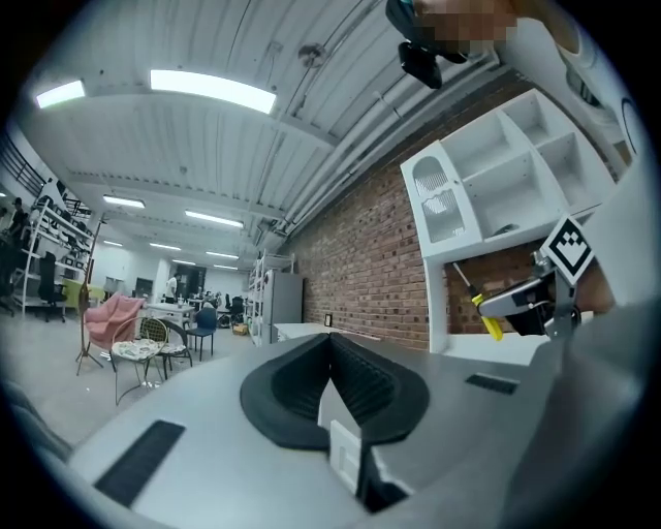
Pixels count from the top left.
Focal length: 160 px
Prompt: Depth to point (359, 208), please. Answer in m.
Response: 1.734

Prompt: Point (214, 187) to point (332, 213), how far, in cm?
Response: 215.7

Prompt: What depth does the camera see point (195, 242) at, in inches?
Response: 152.0

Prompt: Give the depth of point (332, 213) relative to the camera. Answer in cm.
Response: 226.9

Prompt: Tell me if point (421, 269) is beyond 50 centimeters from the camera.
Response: yes

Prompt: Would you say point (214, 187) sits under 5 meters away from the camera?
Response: yes

